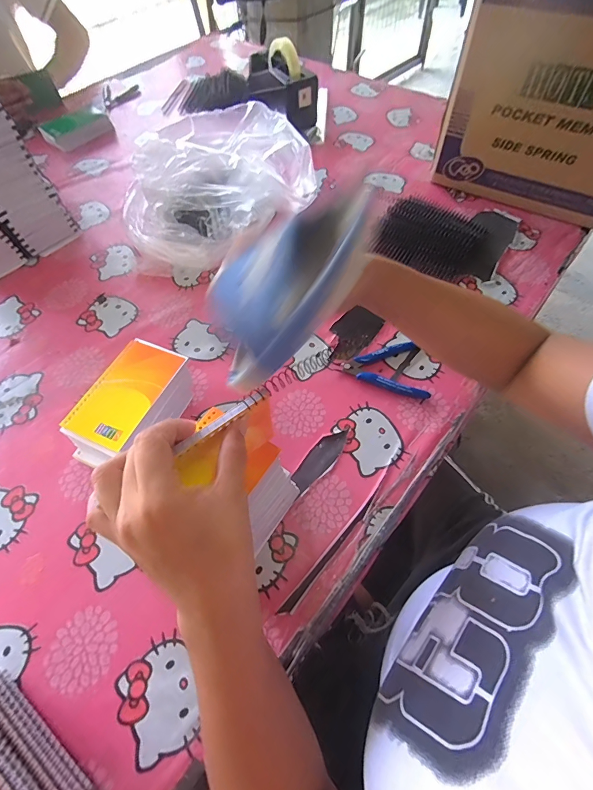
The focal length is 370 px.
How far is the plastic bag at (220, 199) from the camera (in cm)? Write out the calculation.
Endpoints: (127, 192), (317, 191)
Real size ~ 31.7 cm
Size in pixels = sqrt((317 - 127)**2 + (192 - 191)**2) = 190 px
Depth = focal length * real size / size in pixels = 370 * 31.7 / 190 = 61.7 cm
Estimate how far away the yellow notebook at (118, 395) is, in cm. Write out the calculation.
Endpoints: (177, 353), (82, 462)
Real size ~ 16.4 cm
Size in pixels = sqrt((177 - 82)**2 + (462 - 353)**2) = 145 px
Depth = focal length * real size / size in pixels = 370 * 16.4 / 145 = 41.8 cm
